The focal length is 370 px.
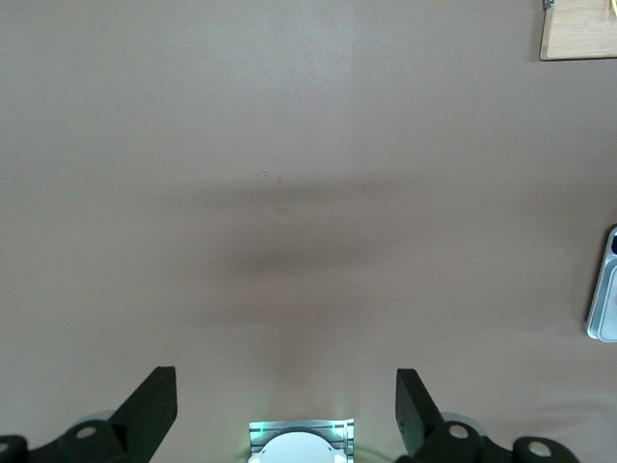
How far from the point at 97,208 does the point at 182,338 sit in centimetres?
24.3

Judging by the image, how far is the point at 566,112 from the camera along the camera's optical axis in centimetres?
51.6

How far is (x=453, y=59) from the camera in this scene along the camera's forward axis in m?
0.488

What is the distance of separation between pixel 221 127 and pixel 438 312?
444 millimetres

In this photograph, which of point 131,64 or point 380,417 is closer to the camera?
point 131,64

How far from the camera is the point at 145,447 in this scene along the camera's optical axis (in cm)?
12.3

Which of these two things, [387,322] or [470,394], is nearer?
[387,322]

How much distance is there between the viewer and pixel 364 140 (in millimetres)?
520

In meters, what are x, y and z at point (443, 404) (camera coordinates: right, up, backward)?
(0.244, -0.311, -0.684)

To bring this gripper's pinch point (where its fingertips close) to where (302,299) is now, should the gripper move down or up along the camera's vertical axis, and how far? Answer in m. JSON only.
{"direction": "down", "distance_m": 0.040}

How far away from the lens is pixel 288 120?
1.664ft

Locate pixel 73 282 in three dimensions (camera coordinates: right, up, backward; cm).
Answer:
(-37.1, -7.2, -57.7)

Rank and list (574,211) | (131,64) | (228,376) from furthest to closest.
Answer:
(228,376), (574,211), (131,64)

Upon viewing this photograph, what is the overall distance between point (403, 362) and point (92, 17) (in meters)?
0.680

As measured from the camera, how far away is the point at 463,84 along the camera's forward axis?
499 millimetres

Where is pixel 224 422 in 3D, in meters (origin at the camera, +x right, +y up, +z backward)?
(-0.161, -0.342, -0.683)

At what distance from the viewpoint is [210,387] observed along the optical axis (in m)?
0.654

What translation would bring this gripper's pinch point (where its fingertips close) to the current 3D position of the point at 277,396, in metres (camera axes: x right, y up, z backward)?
(-0.051, -0.226, -0.502)

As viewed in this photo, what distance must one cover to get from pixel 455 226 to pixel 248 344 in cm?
38.5

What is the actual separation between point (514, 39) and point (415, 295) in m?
0.386

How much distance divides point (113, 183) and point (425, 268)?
48.3 centimetres

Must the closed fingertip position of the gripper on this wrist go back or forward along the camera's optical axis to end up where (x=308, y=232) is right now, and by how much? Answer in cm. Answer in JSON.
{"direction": "forward", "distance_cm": 39.9}

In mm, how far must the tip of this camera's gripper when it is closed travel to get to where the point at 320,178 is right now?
399

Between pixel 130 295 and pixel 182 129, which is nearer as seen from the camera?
pixel 182 129

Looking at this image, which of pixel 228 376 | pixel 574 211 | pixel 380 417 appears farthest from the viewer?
pixel 380 417

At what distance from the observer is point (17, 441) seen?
99 millimetres

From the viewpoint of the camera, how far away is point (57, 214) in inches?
21.30
